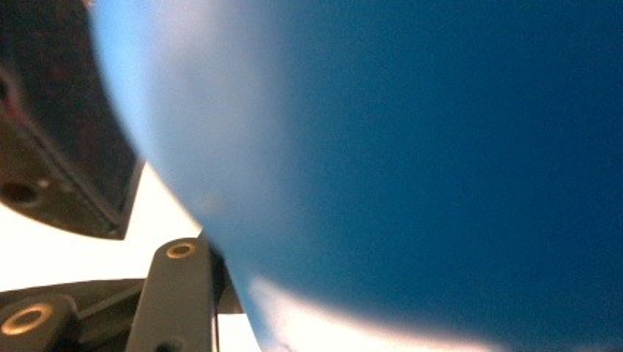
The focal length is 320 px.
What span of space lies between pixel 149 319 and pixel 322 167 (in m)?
0.04

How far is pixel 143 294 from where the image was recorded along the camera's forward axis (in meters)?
0.07

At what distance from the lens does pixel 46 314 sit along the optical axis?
60mm

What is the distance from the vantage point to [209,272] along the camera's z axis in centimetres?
7.3

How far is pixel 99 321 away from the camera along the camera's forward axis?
0.216 ft

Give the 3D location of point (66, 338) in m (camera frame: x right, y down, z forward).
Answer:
(-0.046, 0.030, 0.059)

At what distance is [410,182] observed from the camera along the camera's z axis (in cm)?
5.0

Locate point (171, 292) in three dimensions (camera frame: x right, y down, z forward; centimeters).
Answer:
(-2.9, 2.5, 6.7)

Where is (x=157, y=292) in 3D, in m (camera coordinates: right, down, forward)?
(-0.032, 0.025, 0.067)

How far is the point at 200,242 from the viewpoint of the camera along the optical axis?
8.2 centimetres

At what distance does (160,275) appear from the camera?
72 millimetres

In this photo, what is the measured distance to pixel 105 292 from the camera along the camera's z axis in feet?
0.23

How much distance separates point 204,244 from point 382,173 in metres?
0.05

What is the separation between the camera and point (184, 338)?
57mm
